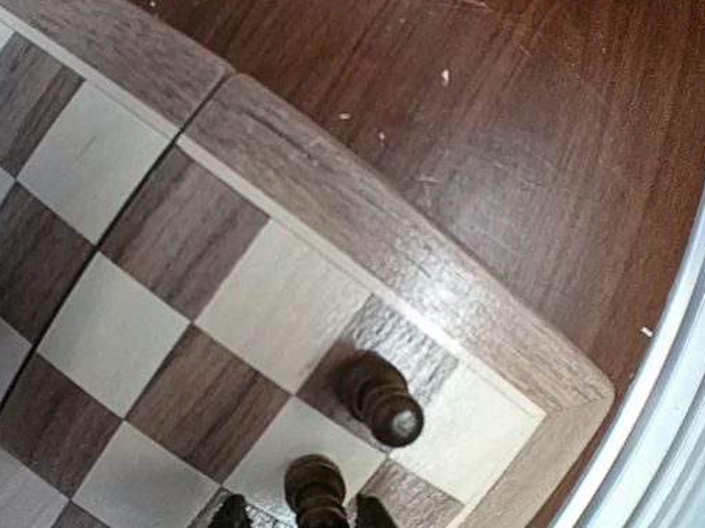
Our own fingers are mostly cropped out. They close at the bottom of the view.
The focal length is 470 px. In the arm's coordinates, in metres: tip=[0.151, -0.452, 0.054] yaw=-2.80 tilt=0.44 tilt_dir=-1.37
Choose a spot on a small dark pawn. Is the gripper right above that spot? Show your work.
Small dark pawn: at (316, 486)
Where the gripper would land: (304, 517)
Offset right in the picture ≈ 0.003 m
Offset up in the picture ≈ 0.003 m
Picture right, in the arm's axes = (cos(yaw), sin(yaw)) = (cos(-2.80), sin(-2.80)) = (-0.942, -0.335)
Picture up, in the arm's axes = (-sin(yaw), cos(yaw)) = (0.335, -0.942)
Move = offset right × picture right + offset up × picture up = 0.003 × (-0.942, -0.335) + 0.003 × (0.335, -0.942) = (-0.002, -0.004) m
Target = tip + move = (0.151, -0.452) + (-0.002, -0.004) = (0.149, -0.456) m
Length of the move = √((-0.002)² + (-0.004)²) = 0.004 m
Lined up (within 0.02 m)? 0.004 < 0.02, so yes
